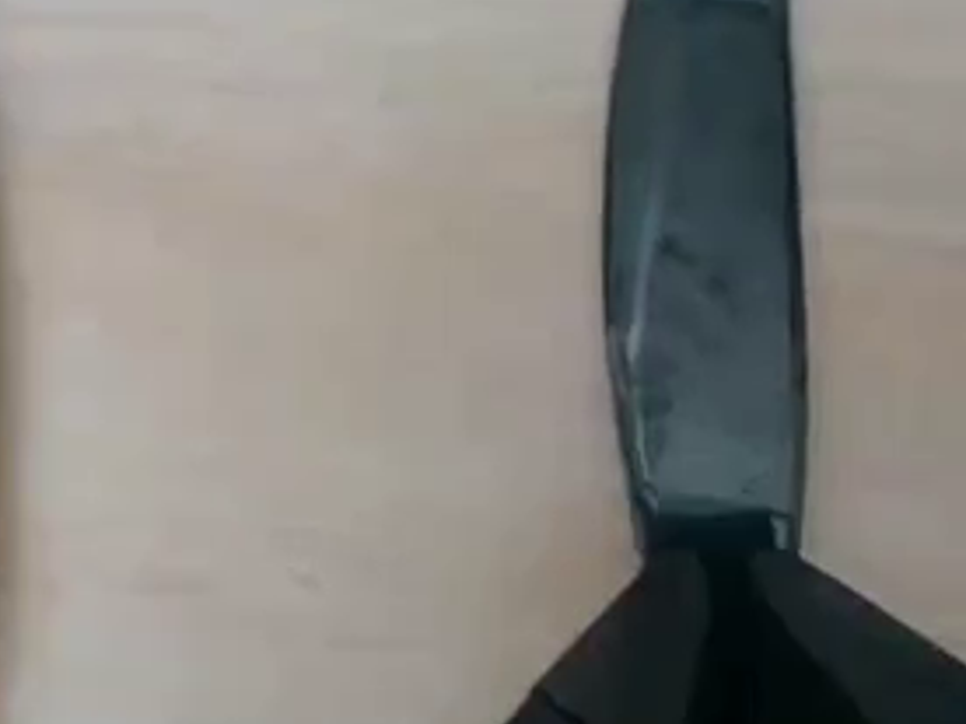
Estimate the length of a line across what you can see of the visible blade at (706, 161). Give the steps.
Physical size ≈ 1.9 cm
Endpoints: (608, 166), (797, 158)
Apparent size = √((797 - 608)² + (166 - 158)²) = 189 px
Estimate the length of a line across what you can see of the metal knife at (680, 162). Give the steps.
Physical size ≈ 1.9 cm
Endpoints: (607, 164), (796, 160)
Apparent size = √((796 - 607)² + (164 - 160)²) = 189 px
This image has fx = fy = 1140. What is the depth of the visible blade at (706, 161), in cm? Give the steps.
Distance from the camera = focal length × physical size / apparent size = 1140 × 1.9 / 189 = 11.5 cm
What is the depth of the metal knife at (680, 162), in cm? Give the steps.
Distance from the camera = focal length × physical size / apparent size = 1140 × 1.9 / 189 = 11.5 cm
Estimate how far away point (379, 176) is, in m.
0.131
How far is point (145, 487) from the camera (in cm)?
12.5
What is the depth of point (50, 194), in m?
0.131
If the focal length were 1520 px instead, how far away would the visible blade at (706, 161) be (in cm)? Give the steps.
Distance from the camera = focal length × physical size / apparent size = 1520 × 1.9 / 189 = 15.3 cm
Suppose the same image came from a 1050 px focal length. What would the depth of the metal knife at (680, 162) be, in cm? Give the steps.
Distance from the camera = focal length × physical size / apparent size = 1050 × 1.9 / 189 = 10.6 cm
